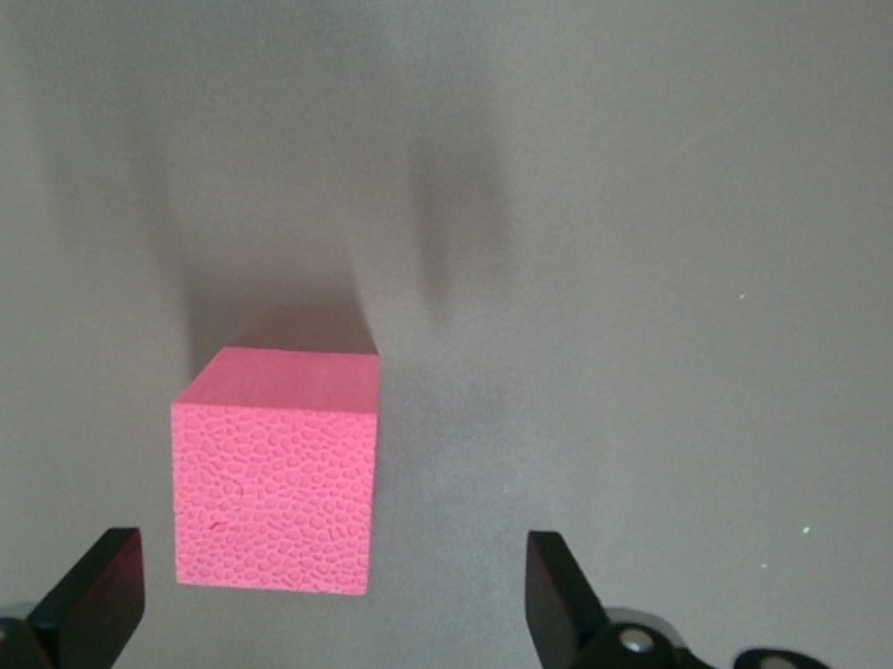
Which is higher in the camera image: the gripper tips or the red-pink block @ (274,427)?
the red-pink block @ (274,427)
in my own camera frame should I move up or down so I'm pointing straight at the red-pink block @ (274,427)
up
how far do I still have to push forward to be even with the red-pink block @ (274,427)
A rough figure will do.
~3 centimeters
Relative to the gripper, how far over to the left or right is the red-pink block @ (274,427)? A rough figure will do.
left 2 centimeters
